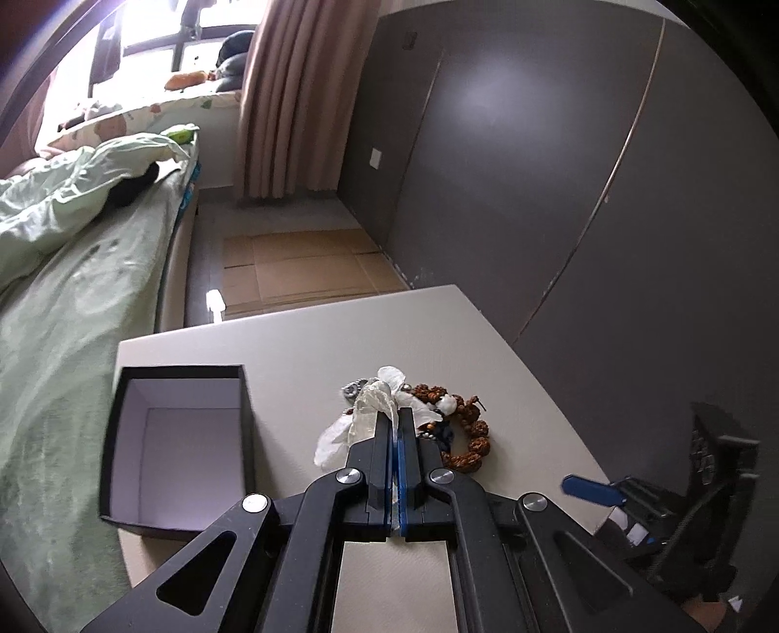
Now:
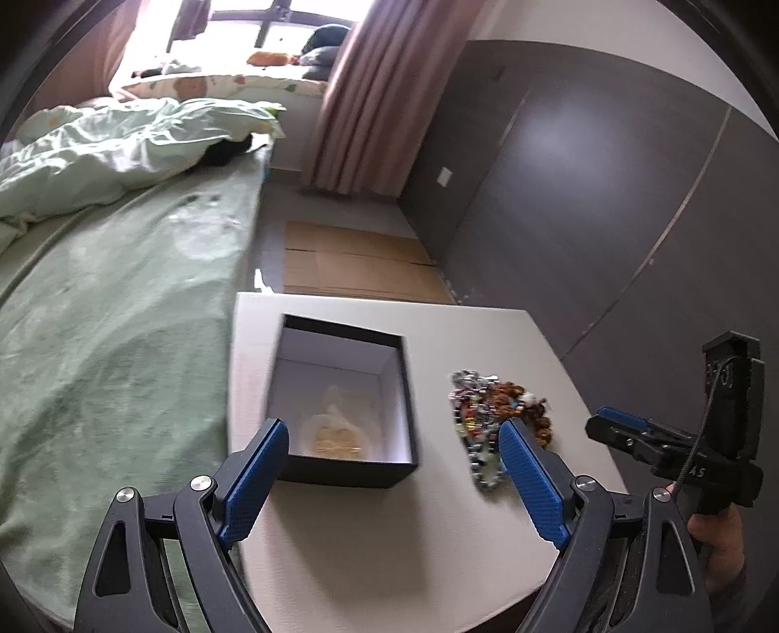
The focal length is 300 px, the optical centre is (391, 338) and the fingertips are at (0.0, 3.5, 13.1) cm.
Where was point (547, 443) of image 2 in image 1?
[481, 457]
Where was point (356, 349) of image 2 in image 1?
[205, 387]
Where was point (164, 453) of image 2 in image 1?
[70, 516]
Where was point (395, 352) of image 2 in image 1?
[239, 383]
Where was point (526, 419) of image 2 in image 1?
[450, 431]
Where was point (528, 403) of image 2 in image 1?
[447, 410]
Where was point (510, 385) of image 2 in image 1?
[425, 389]
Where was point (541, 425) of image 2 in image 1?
[473, 433]
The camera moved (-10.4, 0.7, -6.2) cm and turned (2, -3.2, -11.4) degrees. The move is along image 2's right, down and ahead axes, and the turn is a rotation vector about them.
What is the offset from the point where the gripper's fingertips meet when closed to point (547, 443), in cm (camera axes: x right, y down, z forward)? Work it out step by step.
Match in image 1: (481, 457)
Lens distortion: too large to triangulate
Estimated depth ~ 29.3 cm
Right of the camera ~ 17.6 cm
Down from the camera ~ 11.9 cm
Offset = (right, down, depth) - fingertips = (17.6, 11.9, 29.3) - (0.0, 3.5, 13.1) = (17.6, 8.4, 16.2) cm
Between the fingers? no
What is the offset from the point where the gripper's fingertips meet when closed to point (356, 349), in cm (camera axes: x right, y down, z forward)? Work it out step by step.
Match in image 1: (205, 387)
Lens distortion: too large to triangulate
Estimated depth ~ 25.9 cm
Right of the camera = (x - centre x) * depth / focal length = (356 - 391) * 25.9 / 300 = -3.0 cm
Down from the camera = (y - centre y) * depth / focal length = (349 - 338) * 25.9 / 300 = 0.9 cm
Offset = (right, down, depth) - fingertips = (-3.0, 0.9, 25.9) - (0.0, 3.5, 13.1) = (-3.0, -2.6, 12.8) cm
Between the fingers? no
